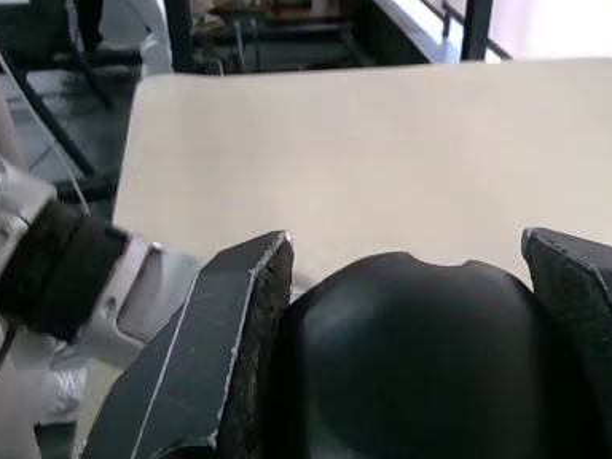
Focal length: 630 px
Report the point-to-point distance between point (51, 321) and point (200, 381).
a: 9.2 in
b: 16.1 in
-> a: 9.2 in
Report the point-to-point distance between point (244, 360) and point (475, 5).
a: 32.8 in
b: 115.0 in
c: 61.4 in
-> c: 61.4 in
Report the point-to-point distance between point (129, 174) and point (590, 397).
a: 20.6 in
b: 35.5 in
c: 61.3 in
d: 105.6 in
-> a: 20.6 in
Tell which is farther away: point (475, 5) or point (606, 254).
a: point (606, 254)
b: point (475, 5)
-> b: point (475, 5)
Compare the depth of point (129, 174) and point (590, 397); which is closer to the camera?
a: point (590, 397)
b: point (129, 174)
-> a: point (590, 397)
